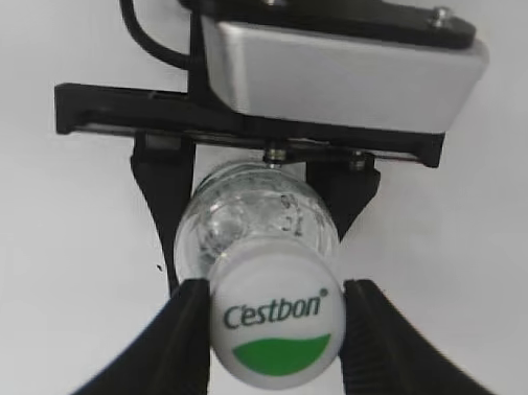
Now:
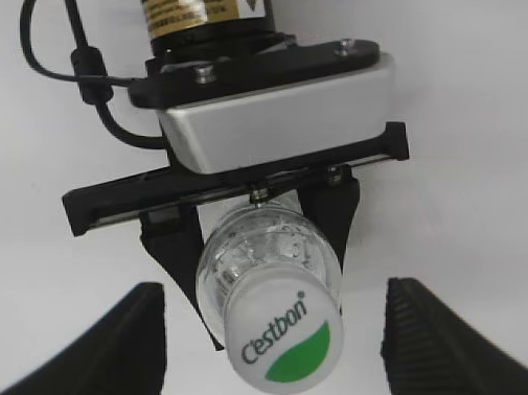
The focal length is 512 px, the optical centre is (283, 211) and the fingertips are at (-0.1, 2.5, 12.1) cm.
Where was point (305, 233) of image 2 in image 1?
[308, 211]
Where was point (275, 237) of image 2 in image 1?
[269, 204]
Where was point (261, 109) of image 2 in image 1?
[328, 58]
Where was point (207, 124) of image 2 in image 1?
[261, 55]
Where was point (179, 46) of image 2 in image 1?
out of view
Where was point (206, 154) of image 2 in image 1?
[249, 89]
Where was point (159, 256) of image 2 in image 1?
[144, 185]
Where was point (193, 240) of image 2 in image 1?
[185, 180]
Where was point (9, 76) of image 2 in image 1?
out of view
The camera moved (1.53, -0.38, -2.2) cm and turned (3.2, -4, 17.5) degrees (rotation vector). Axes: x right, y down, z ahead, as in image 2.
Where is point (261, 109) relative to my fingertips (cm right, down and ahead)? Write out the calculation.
Match in image 1: (328, 58)
Lens distortion: small
With the camera's turn undone = (328, 58) rotated by (-3.2, 4, -17.5) degrees = (319, 76)
Shift in x = 319 - 261 = 58 px
Pixels from centre = 319 - 283 = 36 px
Depth = (focal length * move right - pixels from centre * move ahead) / shift = (512 * 1.53 - 36 * (-2.2)) / 58 = (783.36 - (-79.2)) / 58 = 862.56 / 58 = 14.9 cm
Right of the camera = (x - centre x) * depth / focal length = (261 - 283) * 14.9 / 512 = -0.6 cm
Down from the camera = (y - centre y) * depth / focal length = (109 - 211) * 14.9 / 512 = -3.0 cm
From the fingertips = (right, down, depth) - fingertips = (-0.6, -3.0, 14.9) - (-0.1, 2.5, 12.1) = (-0.5, -5.5, 2.8) cm
Between the fingers? no
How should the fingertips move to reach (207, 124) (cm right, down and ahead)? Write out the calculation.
Match in image 1: (261, 55)
Lens distortion: small
With the camera's turn undone = (261, 55) rotated by (-3.2, 4, -17.5) degrees = (256, 94)
Shift in x = 256 - 207 = 49 px
Pixels from centre = 256 - 283 = -27 px
Depth = (focal length * move right - pixels from centre * move ahead) / shift = (512 * 1.53 - (-27) * (-2.2)) / 49 = (783.36 - 59.4) / 49 = 723.96 / 49 = 14.8 cm
Right of the camera = (x - centre x) * depth / focal length = (207 - 283) * 14.8 / 512 = -2.2 cm
Down from the camera = (y - centre y) * depth / focal length = (124 - 211) * 14.8 / 512 = -2.5 cm
From the fingertips = (right, down, depth) - fingertips = (-2.2, -2.5, 14.8) - (-0.1, 2.5, 12.1) = (-2.1, -5.0, 2.7) cm
Between the fingers? no
